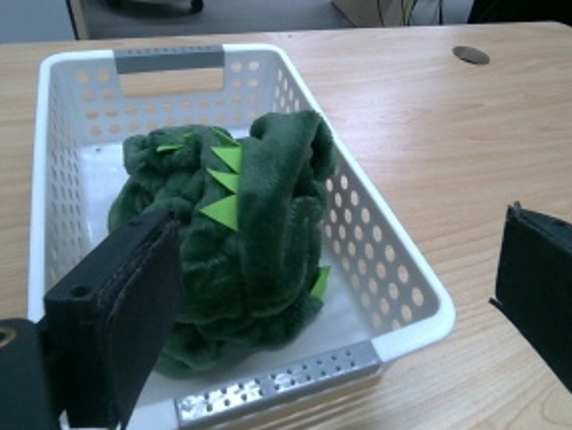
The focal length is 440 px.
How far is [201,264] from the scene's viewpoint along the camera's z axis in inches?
7.25

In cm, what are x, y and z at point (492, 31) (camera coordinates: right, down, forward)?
(29.8, -26.5, 61.4)

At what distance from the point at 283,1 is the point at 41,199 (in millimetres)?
1982

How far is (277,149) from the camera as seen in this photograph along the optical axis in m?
0.198

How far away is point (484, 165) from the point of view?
395 mm

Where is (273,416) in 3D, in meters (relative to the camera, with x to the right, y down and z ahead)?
(-0.006, 0.105, 0.228)

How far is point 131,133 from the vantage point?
350 millimetres

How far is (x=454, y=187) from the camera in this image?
370 millimetres

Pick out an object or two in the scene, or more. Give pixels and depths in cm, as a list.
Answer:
- bundled green plush toy (241, 230): 18.3 cm

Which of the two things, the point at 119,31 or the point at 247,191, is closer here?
the point at 247,191

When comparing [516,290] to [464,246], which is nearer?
[516,290]

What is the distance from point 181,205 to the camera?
236 millimetres

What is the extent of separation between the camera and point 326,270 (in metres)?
0.271

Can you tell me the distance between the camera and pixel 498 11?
137.0 centimetres

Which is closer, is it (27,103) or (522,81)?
(27,103)

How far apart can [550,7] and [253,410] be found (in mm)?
1457

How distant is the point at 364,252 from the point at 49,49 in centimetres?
39.1

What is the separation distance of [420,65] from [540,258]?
0.484m
